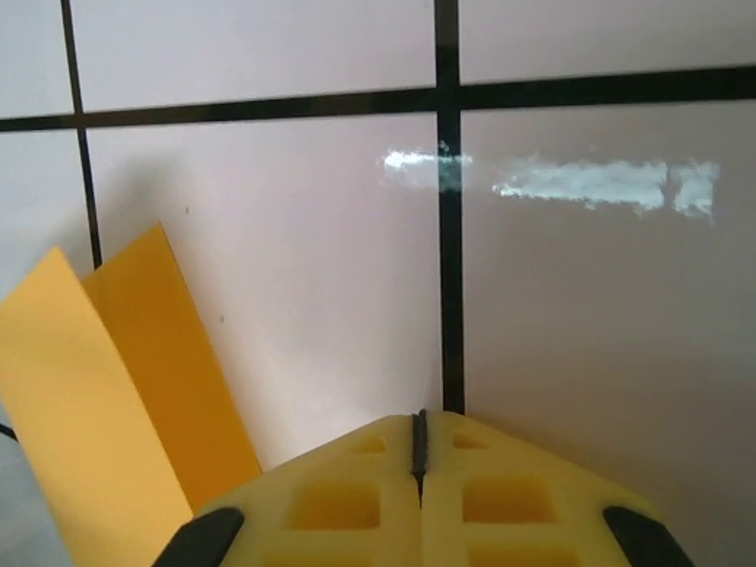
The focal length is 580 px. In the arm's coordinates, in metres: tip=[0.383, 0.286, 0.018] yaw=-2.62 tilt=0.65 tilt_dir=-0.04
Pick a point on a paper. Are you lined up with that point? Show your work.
Paper: pixel (103, 376)
Spot straight below the gripper: (436, 434)
Gap right in the picture ~ -0.069 m
Gap up in the picture ~ 0.003 m
Picture right, in the arm's axes = (cos(yaw), sin(yaw)) = (cos(-2.62), sin(-2.62)) = (-0.867, -0.498)
Picture up, in the arm's axes = (-sin(yaw), cos(yaw)) = (0.498, -0.867)
Move = gap right * picture right + gap up * picture up = -0.069 * (-0.867, -0.498) + 0.003 * (0.498, -0.867) = (0.061, 0.032) m
Goal = tip + move = (0.383, 0.286) + (0.061, 0.032) = (0.444, 0.318) m
Distance to move = sqrt(0.061**2 + 0.032**2) = 0.069 m
Lined up (within 0.02 m)? 0.069 >= 0.02, so no
